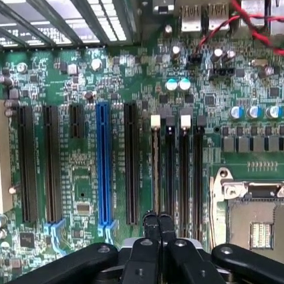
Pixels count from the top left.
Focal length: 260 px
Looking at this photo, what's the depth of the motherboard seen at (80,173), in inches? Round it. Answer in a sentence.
The depth is 8 in.

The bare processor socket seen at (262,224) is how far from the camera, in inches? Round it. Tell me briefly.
8 in or so.

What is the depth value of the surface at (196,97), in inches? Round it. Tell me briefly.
Depth: 8 in.

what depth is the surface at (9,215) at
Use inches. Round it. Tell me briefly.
Roughly 8 in from the viewpoint.

